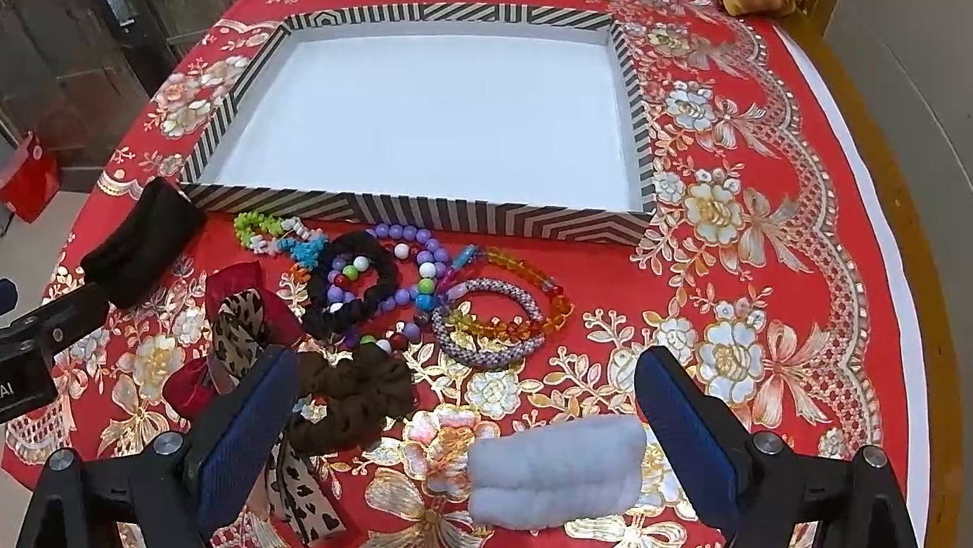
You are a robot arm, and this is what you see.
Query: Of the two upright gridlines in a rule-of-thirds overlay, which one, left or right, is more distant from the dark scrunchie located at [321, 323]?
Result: right
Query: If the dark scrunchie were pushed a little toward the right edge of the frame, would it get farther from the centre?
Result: no
